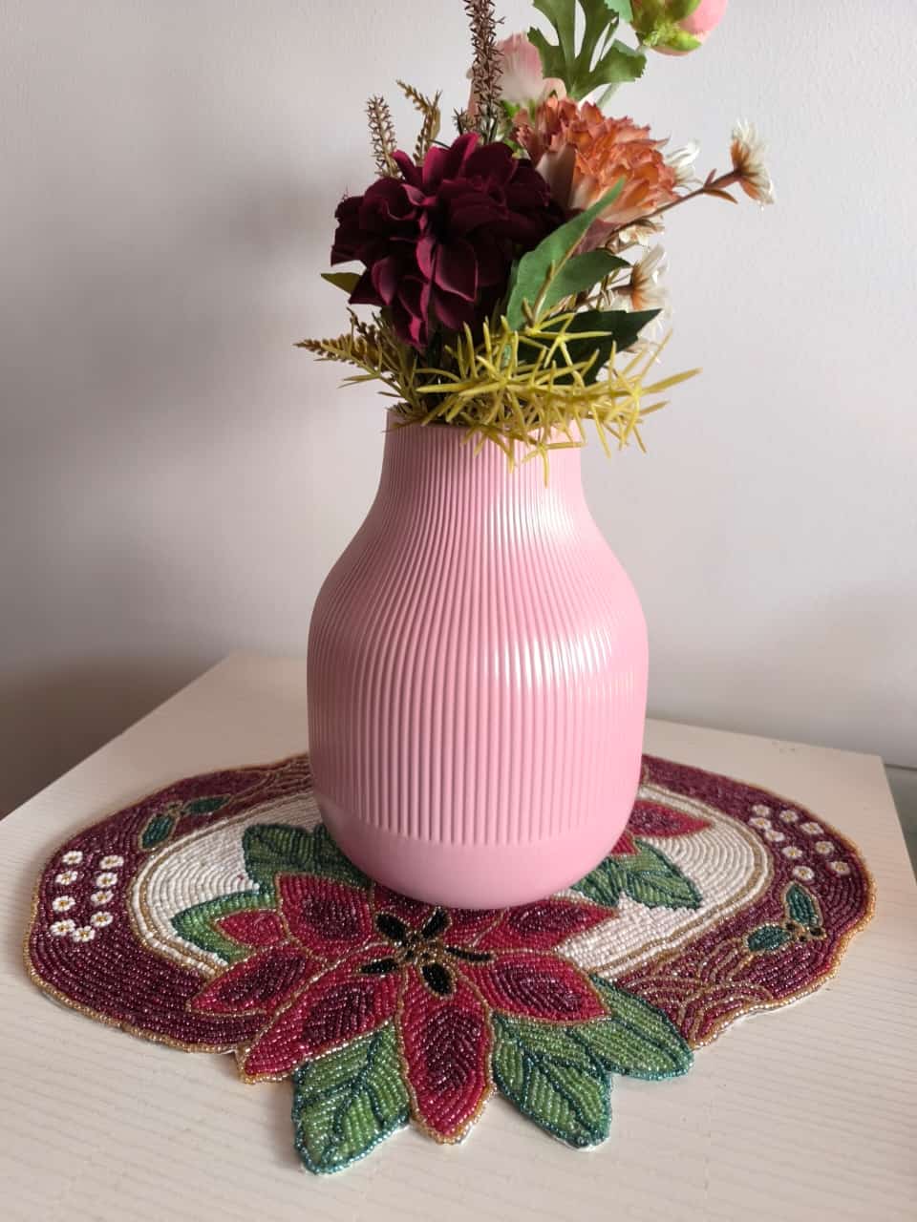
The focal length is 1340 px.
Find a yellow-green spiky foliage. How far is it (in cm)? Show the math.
Location: (507, 385)
Edge pixels: (298, 345), (662, 404)
Apparent span = √((662 − 298)² + (404 − 345)²) = 369 px
Physical span ≈ 15.5 cm
Depth = focal length × physical span / apparent span = 1340 × 15.5 / 369 = 56.3 cm
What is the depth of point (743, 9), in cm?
74.5
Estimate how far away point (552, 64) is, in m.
0.587
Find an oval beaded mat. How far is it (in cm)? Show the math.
Location: (436, 977)
Edge pixels: (26, 958), (863, 921)
Apparent span = √((863 − 26)² + (958 − 921)²) = 838 px
Physical span ≈ 38.0 cm
Depth = focal length × physical span / apparent span = 1340 × 38.0 / 838 = 60.8 cm
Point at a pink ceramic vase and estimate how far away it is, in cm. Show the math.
Location: (477, 679)
Edge pixels: (458, 429), (480, 906)
Apparent span = √((480 − 458)² + (906 − 429)²) = 478 px
Physical span ≈ 20.9 cm
Depth = focal length × physical span / apparent span = 1340 × 20.9 / 478 = 58.6 cm
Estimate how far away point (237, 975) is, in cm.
58.6
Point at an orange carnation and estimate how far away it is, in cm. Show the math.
Location: (596, 160)
Edge pixels: (516, 113), (667, 203)
Apparent span = √((667 − 516)² + (203 − 113)²) = 176 px
Physical span ≈ 7.0 cm
Depth = focal length × physical span / apparent span = 1340 × 7.0 / 176 = 53.3 cm
